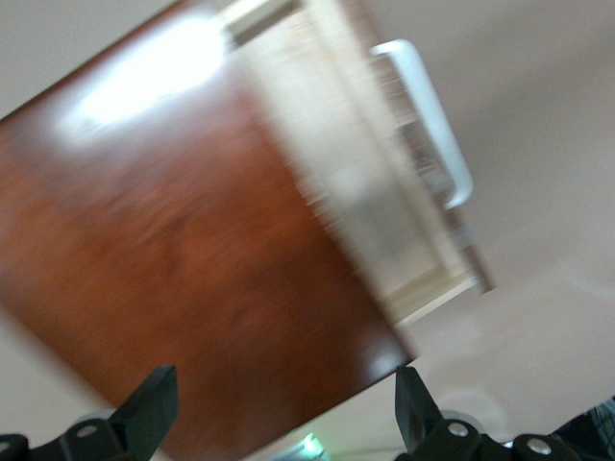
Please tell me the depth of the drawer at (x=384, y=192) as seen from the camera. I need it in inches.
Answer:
20.1 inches
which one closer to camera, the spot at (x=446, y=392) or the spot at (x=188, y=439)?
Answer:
The spot at (x=188, y=439)
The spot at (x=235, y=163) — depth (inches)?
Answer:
10.6 inches
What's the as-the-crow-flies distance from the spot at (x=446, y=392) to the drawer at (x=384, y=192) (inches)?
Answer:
15.0 inches
